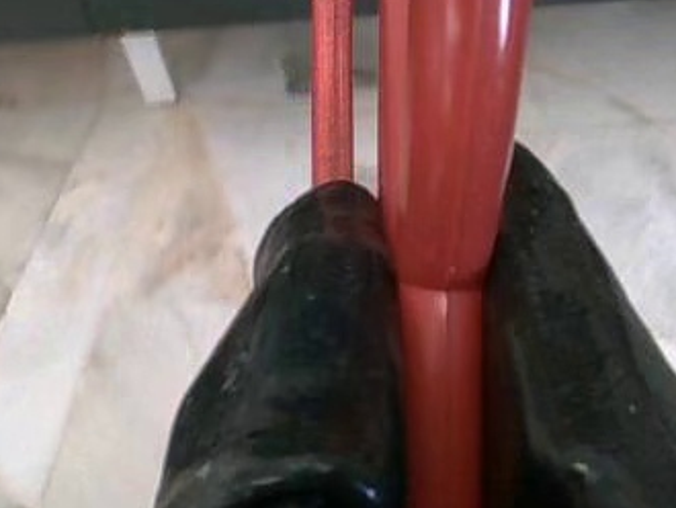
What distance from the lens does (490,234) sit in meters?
0.069

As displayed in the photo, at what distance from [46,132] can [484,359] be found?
1.038 meters

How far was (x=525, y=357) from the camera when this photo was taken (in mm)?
61

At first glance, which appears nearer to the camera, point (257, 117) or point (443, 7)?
point (443, 7)

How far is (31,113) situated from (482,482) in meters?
1.070

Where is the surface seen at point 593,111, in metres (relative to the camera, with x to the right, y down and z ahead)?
(0.309, -0.174, 0.992)

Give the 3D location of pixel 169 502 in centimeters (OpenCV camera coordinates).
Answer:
(-1.3, 1.9, 6.4)

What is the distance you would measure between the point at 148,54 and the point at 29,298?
0.302m

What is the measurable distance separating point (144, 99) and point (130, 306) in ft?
0.918

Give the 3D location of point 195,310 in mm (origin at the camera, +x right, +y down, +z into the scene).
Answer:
(-153, 60, 895)

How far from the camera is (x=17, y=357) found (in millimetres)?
888

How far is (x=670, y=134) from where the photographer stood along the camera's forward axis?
3.171 ft

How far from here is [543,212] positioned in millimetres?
73

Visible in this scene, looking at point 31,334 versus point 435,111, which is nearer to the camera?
point 435,111

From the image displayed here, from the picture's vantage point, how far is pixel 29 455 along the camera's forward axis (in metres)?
0.836

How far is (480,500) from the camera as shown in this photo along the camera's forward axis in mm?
66

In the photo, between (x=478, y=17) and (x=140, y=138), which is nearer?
(x=478, y=17)

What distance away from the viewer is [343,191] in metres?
0.080

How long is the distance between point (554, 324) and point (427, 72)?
22mm

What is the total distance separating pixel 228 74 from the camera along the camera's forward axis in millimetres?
1044
